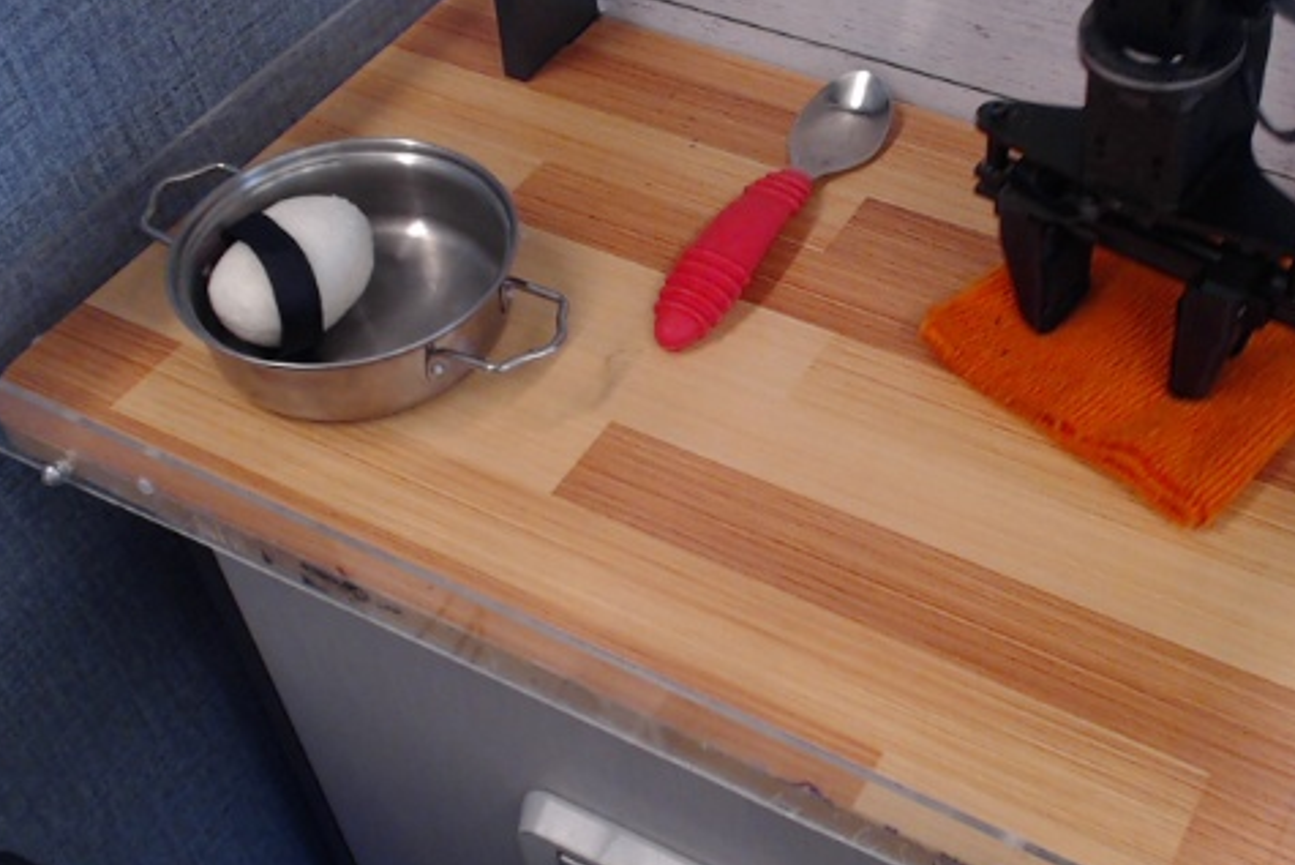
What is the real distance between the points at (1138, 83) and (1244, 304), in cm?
7.1
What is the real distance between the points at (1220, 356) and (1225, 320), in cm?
1.3
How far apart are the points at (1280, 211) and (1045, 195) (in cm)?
6.5
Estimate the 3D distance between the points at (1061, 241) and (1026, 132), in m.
0.033
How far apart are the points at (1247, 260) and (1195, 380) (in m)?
0.038
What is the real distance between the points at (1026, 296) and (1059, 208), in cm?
2.8
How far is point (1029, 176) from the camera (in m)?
0.463
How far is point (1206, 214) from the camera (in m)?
0.430
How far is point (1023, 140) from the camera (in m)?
0.457
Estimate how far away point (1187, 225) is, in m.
0.427
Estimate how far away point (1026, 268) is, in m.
0.469
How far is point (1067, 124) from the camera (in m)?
0.462
